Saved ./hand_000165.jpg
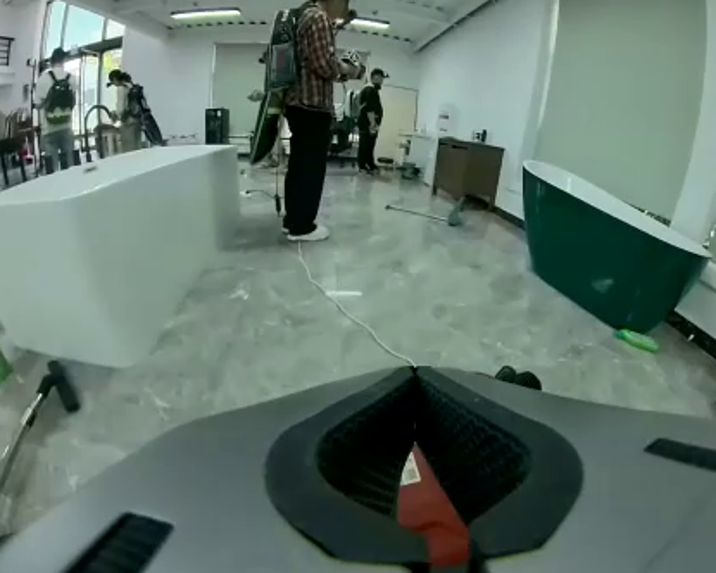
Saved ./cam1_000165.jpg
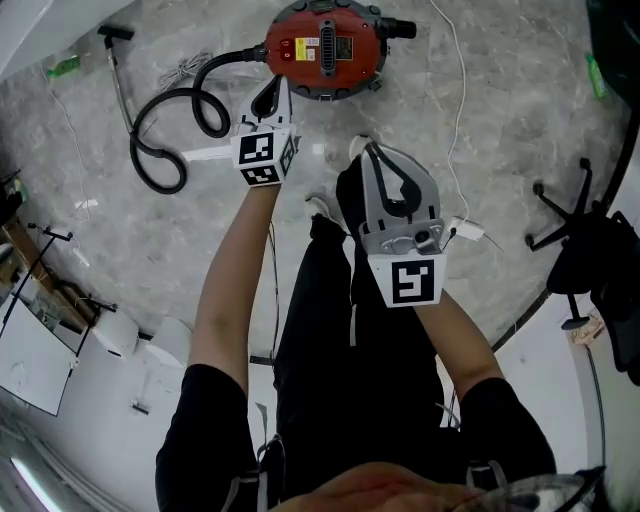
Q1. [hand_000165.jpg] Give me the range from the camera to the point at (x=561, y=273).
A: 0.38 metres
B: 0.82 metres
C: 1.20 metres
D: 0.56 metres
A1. C

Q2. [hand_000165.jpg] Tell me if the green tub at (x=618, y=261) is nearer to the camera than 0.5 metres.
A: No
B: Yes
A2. A

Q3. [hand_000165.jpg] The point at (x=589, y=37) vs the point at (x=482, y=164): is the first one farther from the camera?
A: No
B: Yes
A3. A

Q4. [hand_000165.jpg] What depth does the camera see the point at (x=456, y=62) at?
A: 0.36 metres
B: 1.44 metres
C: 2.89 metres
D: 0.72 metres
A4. C

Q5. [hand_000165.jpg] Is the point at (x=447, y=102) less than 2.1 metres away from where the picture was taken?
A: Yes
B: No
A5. B

